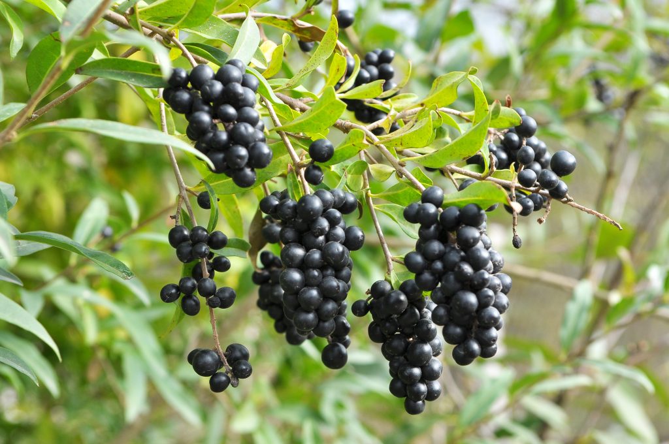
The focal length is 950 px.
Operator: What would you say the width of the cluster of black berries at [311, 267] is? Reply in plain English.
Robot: Edge to edge, the cluster of black berries at [311, 267] spans 2.9 cm.
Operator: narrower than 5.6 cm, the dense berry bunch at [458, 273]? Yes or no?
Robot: yes
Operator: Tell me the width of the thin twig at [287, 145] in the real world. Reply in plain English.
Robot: The thin twig at [287, 145] measures 0.2 cm across.
